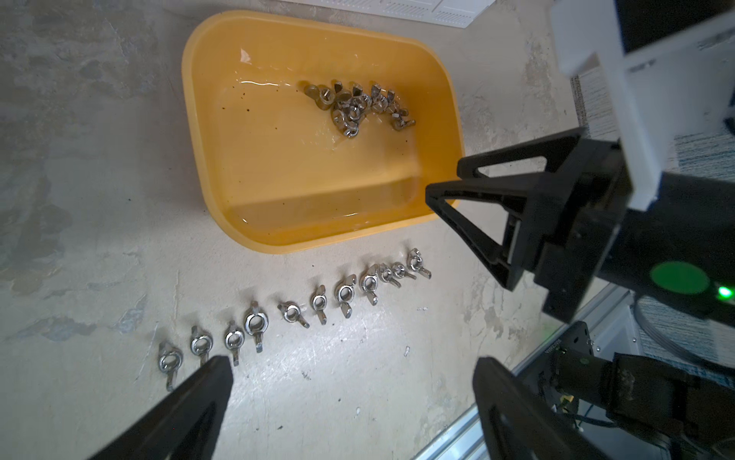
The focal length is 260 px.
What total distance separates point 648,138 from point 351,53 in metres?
0.218

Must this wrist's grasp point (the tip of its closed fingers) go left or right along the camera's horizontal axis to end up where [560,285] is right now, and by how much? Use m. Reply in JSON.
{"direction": "right", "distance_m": 0.102}

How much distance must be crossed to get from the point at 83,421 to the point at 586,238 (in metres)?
0.322

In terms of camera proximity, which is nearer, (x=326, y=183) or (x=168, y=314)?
(x=168, y=314)

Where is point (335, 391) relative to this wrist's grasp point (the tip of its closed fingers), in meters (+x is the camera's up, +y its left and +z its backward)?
(-0.108, 0.020, -0.164)

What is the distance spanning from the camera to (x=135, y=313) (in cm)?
19.6

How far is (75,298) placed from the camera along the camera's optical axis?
0.596ft

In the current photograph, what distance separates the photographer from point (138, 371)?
19.3 cm

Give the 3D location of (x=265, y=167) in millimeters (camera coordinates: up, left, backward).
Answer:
(49, 85, -241)

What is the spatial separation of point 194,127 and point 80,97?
11.0cm

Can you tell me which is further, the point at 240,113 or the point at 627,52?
the point at 240,113

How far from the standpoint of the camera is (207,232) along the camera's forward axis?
0.220m

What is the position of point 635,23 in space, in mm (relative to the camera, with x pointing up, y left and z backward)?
(67, -101, -93)

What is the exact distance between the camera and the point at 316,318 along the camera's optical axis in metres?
0.256

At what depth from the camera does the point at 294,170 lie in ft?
0.830

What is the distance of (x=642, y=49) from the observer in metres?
0.093

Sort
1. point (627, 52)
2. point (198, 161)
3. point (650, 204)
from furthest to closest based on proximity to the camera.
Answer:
point (198, 161)
point (650, 204)
point (627, 52)

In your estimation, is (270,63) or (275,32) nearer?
(275,32)

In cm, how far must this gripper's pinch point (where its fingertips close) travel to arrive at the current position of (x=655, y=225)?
14.3

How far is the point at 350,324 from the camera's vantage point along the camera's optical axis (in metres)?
0.271

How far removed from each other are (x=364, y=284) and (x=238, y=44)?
0.751 ft

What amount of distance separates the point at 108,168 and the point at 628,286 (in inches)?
13.13

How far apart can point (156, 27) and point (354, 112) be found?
0.596 ft

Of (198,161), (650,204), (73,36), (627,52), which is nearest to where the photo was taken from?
(627,52)

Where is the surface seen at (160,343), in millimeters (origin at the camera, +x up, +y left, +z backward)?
(-88, 152, -200)

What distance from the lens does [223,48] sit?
0.646 ft

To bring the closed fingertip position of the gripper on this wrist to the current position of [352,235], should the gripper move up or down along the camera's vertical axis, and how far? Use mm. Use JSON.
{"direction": "up", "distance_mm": 42}
